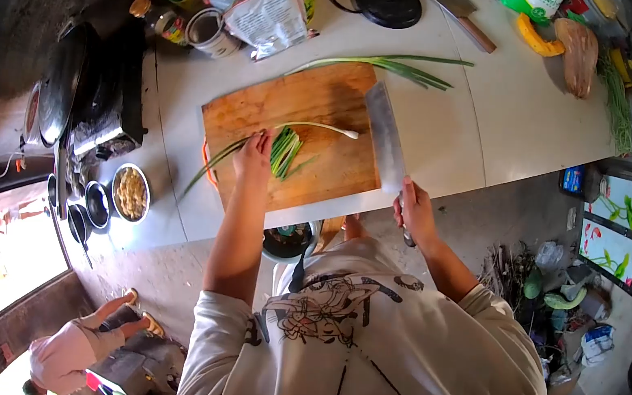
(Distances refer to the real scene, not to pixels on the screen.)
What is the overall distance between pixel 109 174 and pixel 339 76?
750mm

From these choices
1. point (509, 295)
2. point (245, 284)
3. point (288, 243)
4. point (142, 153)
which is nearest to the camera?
point (245, 284)

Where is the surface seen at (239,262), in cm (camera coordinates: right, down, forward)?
(-11.1, 9.4, 34.2)

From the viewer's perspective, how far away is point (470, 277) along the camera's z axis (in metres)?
0.340

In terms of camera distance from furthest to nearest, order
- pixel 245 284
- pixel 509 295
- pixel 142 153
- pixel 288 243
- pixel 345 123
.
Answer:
pixel 509 295 → pixel 288 243 → pixel 142 153 → pixel 345 123 → pixel 245 284

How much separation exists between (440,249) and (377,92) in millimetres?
308

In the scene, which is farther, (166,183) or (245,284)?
(166,183)

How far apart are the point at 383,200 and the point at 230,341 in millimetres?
412

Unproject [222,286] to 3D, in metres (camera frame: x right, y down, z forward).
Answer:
(-0.134, 0.127, 0.323)

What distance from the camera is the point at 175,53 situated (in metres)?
0.510

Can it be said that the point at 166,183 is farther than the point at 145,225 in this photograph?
No

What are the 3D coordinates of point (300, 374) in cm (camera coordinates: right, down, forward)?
(-1.3, 15.6, 17.8)

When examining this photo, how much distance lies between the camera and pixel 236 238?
35.3 centimetres

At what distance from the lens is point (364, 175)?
0.518 meters

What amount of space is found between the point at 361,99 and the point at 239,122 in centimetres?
26.9

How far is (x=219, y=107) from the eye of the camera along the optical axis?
0.507 metres

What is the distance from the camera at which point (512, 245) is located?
4.110 ft

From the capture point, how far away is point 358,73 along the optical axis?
47.1 centimetres

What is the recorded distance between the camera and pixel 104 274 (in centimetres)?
159.7

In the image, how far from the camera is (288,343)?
0.210 m

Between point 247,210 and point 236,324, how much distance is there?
0.174 meters

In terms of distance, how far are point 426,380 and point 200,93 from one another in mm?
673

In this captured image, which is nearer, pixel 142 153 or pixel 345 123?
pixel 345 123
